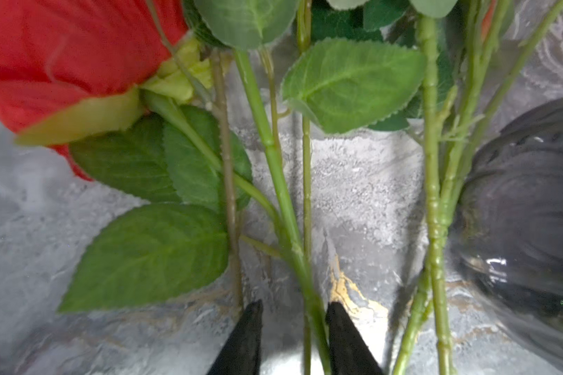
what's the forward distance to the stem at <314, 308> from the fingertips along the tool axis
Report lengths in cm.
Approximately 0.5 cm

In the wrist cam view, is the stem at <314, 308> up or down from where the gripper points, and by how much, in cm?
Up 0.5 cm

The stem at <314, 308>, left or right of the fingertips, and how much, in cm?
Right 0.8 cm

